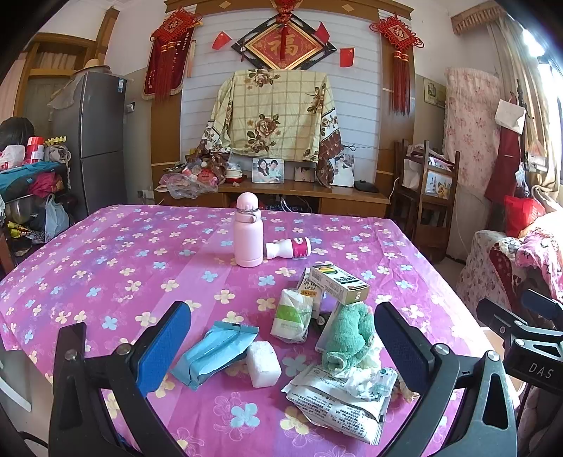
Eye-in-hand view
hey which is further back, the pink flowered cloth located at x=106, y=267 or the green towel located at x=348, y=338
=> the pink flowered cloth
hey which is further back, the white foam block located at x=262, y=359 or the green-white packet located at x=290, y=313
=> the green-white packet
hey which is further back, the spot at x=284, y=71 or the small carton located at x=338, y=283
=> the spot at x=284, y=71
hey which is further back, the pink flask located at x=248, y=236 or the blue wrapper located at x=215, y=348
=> the pink flask
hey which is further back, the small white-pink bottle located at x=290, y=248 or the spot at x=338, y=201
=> the spot at x=338, y=201
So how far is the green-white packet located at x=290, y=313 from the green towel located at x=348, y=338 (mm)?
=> 104 mm
